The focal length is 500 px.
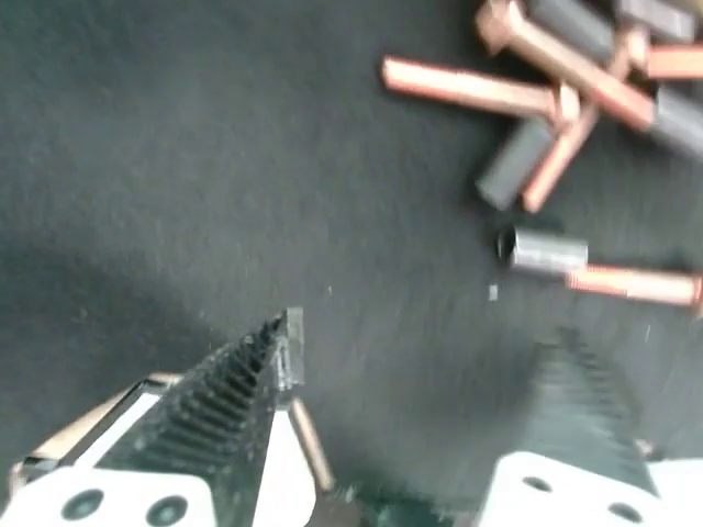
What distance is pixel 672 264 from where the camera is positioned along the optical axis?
23.0 centimetres

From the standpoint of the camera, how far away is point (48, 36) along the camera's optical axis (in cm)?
18.6

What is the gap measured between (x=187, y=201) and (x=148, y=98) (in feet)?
0.135

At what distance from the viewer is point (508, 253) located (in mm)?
225

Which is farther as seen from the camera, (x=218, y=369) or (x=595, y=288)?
(x=595, y=288)

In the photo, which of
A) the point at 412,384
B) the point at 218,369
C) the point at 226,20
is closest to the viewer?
the point at 218,369

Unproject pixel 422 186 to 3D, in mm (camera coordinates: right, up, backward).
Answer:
(34, 29, -211)

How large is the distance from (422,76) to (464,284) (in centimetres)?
9.1

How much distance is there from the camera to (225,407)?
9.5 cm

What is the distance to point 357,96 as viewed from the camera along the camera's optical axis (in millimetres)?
198

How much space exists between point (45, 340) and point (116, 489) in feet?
0.569

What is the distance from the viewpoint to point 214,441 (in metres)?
0.087

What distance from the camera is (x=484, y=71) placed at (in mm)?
205

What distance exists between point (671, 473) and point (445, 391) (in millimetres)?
135

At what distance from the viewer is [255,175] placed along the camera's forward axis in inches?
7.92

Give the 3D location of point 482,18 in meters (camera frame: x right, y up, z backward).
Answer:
(0.055, 0.093, -0.196)

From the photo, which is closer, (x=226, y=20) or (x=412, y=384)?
(x=226, y=20)

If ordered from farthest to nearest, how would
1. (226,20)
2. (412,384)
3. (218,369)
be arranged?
(412,384)
(226,20)
(218,369)

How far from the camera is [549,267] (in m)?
0.225

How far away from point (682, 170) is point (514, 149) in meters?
0.081

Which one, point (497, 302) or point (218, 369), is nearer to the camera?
point (218, 369)

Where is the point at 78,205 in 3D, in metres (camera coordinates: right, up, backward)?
(-0.104, 0.020, -0.199)

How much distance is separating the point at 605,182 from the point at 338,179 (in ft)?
0.387
